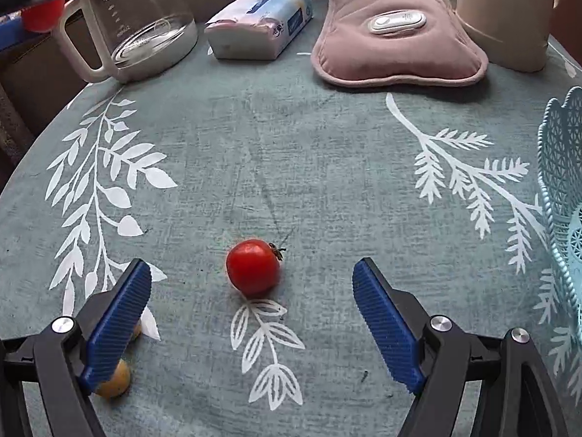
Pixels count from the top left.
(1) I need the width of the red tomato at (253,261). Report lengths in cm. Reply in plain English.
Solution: The span of the red tomato at (253,261) from edge to edge is 2.9 centimeters.
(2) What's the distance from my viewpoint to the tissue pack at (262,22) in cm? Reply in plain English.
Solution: By my estimate, the tissue pack at (262,22) is 30.4 centimeters from the camera.
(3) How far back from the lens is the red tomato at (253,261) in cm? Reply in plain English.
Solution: The range from the camera to the red tomato at (253,261) is 15.6 centimeters.
